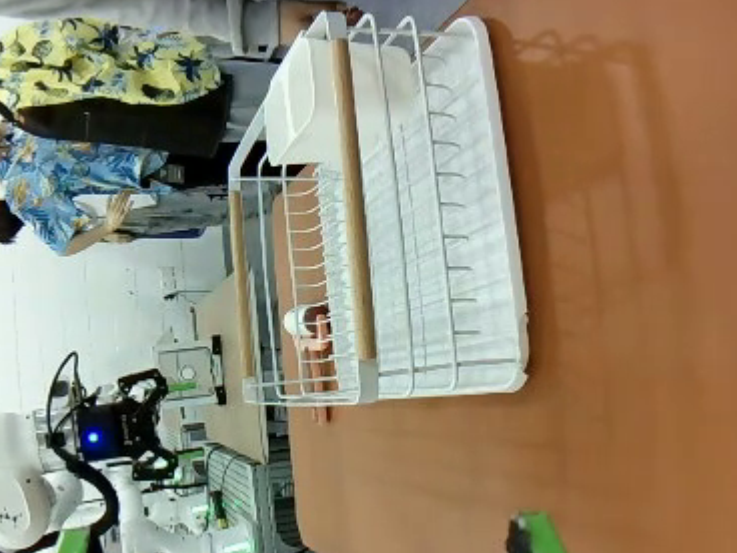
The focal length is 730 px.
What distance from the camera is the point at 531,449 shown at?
0.578 metres

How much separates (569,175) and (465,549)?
15.15 inches

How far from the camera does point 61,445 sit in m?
0.854

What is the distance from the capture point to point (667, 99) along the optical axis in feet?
1.385

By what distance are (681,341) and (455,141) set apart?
32.4cm

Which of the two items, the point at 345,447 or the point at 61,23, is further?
the point at 61,23

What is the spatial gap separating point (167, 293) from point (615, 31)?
3.747 meters

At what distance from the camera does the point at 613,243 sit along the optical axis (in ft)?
1.575

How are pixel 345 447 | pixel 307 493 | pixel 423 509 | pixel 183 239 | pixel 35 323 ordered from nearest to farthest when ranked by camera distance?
pixel 423 509 < pixel 345 447 < pixel 307 493 < pixel 35 323 < pixel 183 239

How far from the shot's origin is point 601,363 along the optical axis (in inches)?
19.49

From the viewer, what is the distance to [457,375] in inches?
25.02

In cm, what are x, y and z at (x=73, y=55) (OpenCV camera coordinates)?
(-71.1, -56.0, 162.8)

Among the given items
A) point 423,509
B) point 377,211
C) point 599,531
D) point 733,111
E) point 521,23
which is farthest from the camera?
point 377,211

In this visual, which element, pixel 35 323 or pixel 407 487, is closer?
pixel 407 487

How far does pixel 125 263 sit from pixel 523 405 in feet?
11.902

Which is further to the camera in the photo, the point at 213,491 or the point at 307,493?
the point at 213,491

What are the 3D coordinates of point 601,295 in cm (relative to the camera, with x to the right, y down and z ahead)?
(16.5, 1.1, 49.6)

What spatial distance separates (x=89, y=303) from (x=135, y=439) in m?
3.115

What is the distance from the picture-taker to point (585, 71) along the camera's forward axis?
49.8 centimetres

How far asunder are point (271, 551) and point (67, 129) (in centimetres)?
143.0

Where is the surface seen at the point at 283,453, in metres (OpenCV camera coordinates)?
(-0.267, 0.558, 2.231)

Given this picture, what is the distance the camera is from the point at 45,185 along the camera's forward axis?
210.1cm

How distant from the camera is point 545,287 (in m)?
0.561
